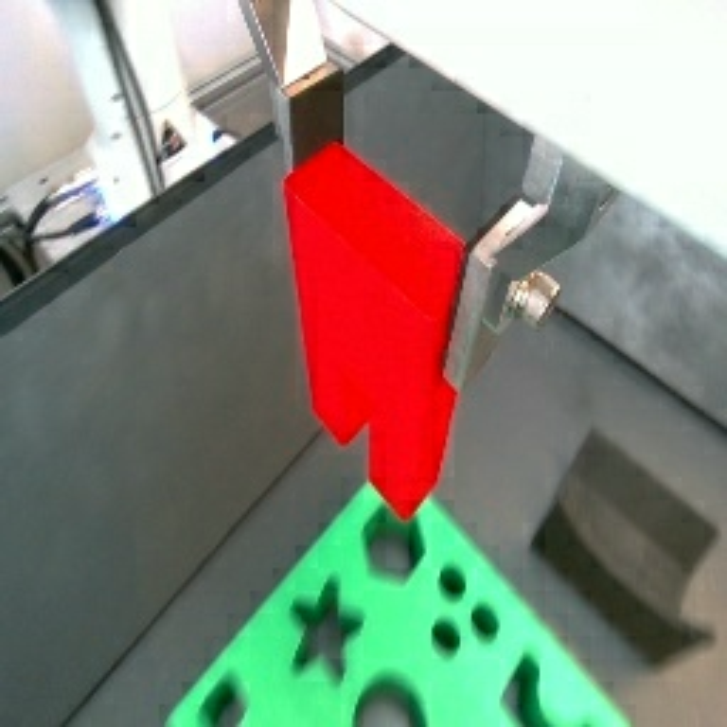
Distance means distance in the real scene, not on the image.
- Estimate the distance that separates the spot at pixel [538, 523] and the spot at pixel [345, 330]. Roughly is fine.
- 35 centimetres
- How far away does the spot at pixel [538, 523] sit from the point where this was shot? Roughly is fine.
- 42 centimetres
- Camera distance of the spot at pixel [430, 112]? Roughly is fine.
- 54 centimetres
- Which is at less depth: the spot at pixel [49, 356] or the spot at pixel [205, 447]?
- The spot at pixel [49, 356]
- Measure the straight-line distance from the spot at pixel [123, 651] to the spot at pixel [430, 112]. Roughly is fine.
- 53 centimetres
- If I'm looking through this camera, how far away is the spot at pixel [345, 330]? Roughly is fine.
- 16 centimetres
